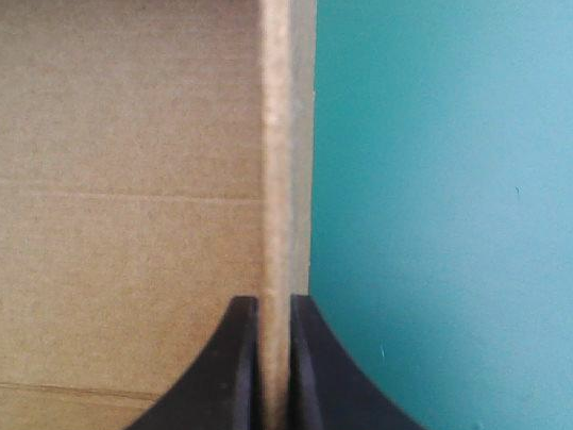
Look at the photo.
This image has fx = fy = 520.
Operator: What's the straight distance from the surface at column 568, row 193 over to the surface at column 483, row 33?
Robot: 0.161 m
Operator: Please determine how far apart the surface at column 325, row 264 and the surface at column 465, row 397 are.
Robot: 0.138 m
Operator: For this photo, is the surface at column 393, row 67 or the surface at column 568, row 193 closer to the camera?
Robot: the surface at column 568, row 193
